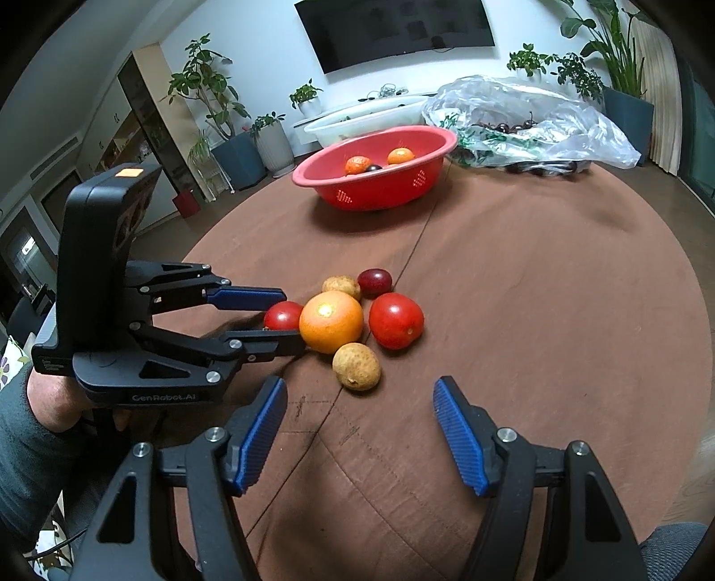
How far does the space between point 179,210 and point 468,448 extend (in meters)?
3.500

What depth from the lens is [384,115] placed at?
0.319 meters

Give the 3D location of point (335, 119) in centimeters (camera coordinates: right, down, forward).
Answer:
(-4.9, -39.7, 46.5)

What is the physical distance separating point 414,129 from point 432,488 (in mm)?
386

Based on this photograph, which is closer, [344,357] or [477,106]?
[344,357]

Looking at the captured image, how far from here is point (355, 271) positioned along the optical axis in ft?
0.736

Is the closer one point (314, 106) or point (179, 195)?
point (314, 106)

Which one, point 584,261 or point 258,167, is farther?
point 258,167

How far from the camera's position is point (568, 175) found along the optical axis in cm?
24.0

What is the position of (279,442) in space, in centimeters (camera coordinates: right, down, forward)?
(-4.6, 7.7, 14.2)

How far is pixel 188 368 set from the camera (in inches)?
4.41

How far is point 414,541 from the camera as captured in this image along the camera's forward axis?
8.9cm

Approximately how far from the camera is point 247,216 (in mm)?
411

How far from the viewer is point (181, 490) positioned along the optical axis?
0.130 meters

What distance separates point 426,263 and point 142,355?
0.652 feet

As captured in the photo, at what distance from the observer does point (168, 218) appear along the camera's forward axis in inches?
117.60

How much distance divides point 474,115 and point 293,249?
326 mm
